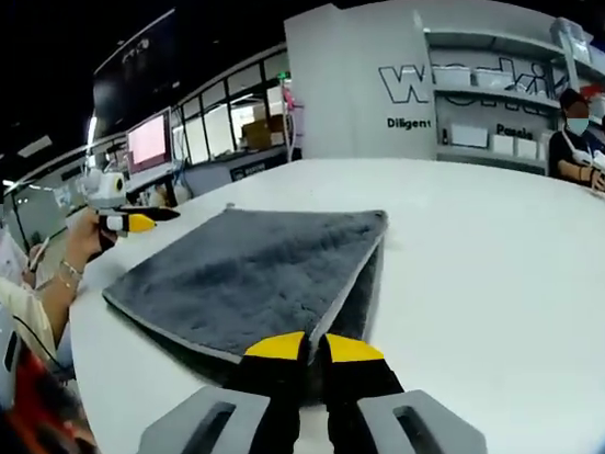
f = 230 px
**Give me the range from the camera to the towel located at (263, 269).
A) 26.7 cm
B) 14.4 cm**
A) 26.7 cm

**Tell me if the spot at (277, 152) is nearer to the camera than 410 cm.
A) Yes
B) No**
A) Yes

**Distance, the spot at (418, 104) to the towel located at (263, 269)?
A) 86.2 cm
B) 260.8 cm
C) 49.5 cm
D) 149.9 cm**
B) 260.8 cm

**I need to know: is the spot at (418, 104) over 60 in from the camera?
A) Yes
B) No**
A) Yes

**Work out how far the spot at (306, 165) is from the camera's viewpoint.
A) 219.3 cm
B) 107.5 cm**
B) 107.5 cm

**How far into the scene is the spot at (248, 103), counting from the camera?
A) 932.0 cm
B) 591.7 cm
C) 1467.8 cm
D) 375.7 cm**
D) 375.7 cm

